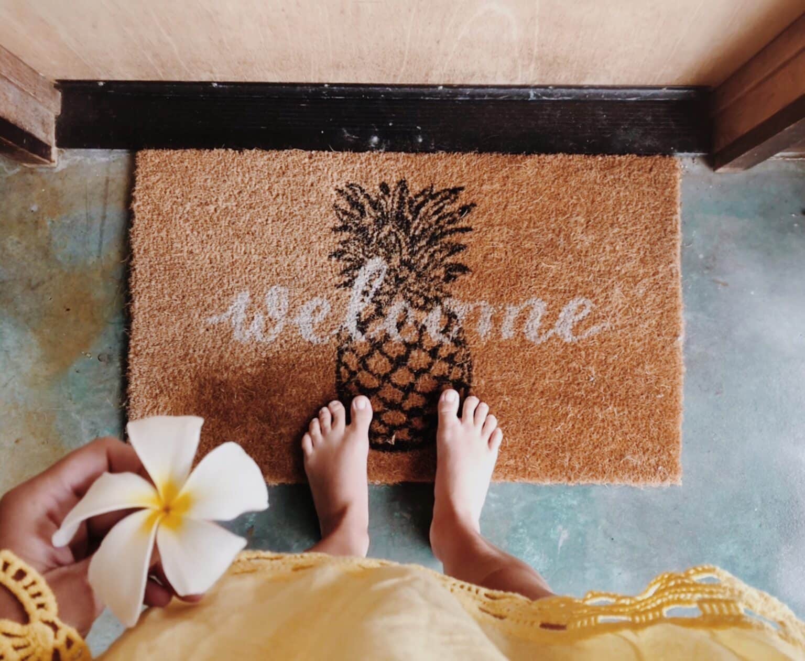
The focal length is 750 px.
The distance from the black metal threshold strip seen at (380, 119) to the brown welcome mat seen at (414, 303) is 10 inches.
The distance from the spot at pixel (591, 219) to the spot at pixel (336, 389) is 17 inches.
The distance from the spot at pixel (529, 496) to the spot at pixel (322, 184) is 20 inches.
